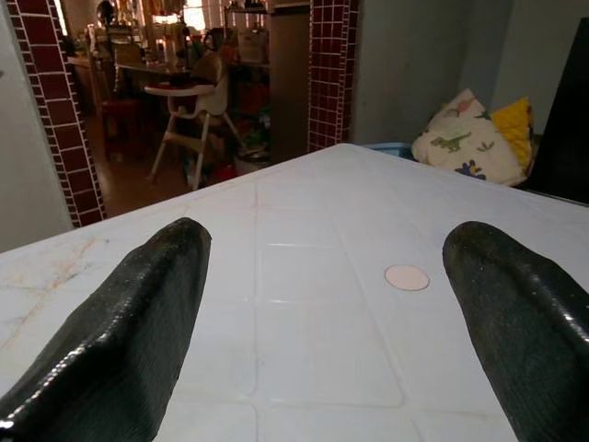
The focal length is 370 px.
Query: the depth at pixel 191,412? Reply in plain English.
Result: Around 270 millimeters.
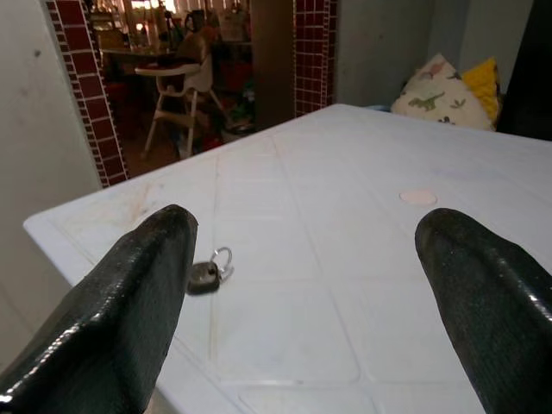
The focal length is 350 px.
Query: the depth at the key near 208,273? Reply in plain English.
Result: Around 342 millimeters.
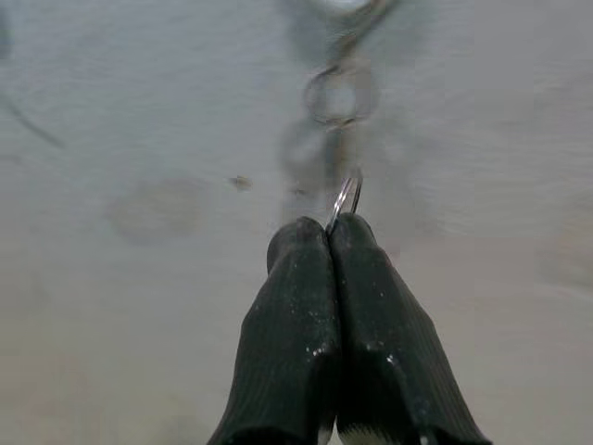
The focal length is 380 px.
Query: the depth at pixel 54,302? Reply in plain English.
Result: Around 301 millimeters.
